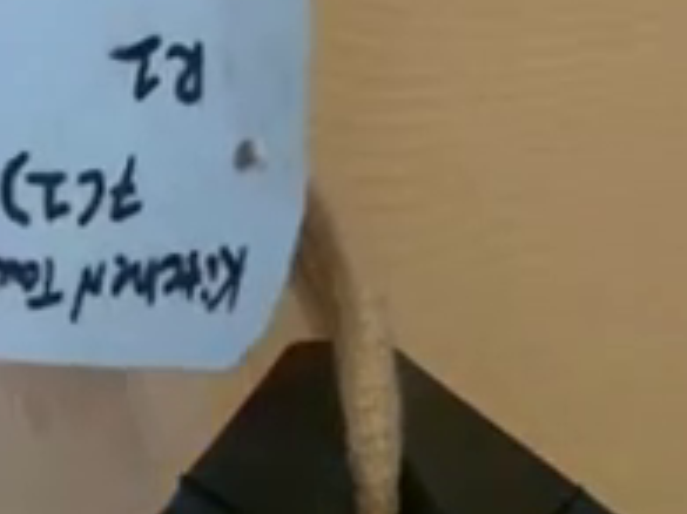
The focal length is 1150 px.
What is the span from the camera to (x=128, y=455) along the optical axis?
0.251 metres

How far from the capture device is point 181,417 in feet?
0.820

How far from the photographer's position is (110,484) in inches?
9.87

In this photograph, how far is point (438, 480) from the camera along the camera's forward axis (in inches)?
3.10

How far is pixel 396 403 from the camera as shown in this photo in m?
0.091

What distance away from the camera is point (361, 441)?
8.6 centimetres
